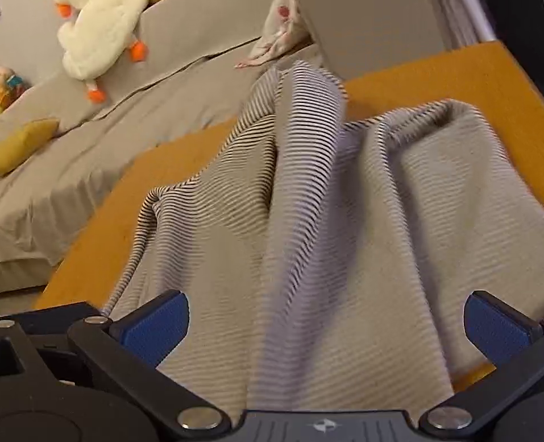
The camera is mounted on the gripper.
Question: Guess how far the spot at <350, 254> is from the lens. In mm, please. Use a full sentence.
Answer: Seen from the camera, the spot at <350, 254> lies at a depth of 240 mm.

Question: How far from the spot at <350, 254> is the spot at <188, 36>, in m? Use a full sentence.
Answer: A string stretched from the spot at <188, 36> to the spot at <350, 254> would measure 1.373 m.

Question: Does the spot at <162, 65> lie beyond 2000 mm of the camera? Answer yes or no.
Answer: No

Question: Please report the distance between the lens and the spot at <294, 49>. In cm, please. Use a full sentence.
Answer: From the viewpoint of this photo, the spot at <294, 49> is 95.0 cm away.

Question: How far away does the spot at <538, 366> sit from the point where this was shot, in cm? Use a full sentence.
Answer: The spot at <538, 366> lies at roughly 6.2 cm from the camera.

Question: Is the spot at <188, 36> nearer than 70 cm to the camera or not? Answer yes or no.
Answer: No

